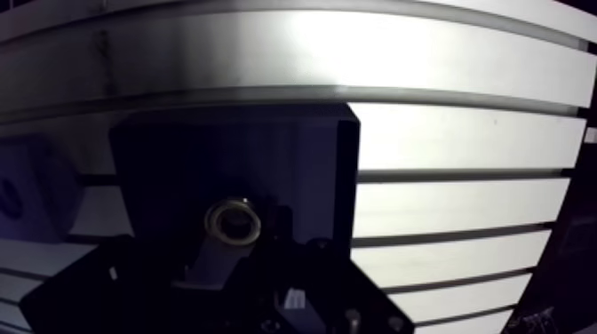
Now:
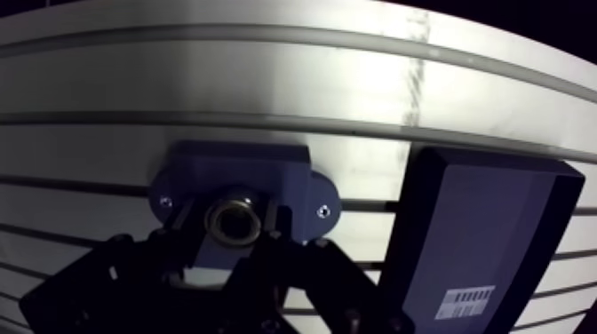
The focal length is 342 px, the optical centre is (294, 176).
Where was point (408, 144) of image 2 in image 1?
[112, 115]
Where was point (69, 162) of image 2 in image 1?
out of view
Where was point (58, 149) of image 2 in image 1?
out of view
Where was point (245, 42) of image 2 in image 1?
out of view
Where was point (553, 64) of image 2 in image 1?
out of view
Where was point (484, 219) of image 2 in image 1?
[235, 192]
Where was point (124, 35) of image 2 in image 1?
out of view
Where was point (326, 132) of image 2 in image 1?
[53, 117]
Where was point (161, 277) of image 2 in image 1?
on the gripper
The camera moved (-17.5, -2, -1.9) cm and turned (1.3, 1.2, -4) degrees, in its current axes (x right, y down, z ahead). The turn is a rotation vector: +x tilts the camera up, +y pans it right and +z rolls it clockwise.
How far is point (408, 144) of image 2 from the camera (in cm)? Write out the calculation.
In image 1: (112, 115)
Lens distortion: too large to triangulate
Depth ≈ 19.6 cm
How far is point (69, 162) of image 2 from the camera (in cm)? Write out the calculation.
In image 1: out of view, so can't triangulate
Depth ≈ 19.5 cm
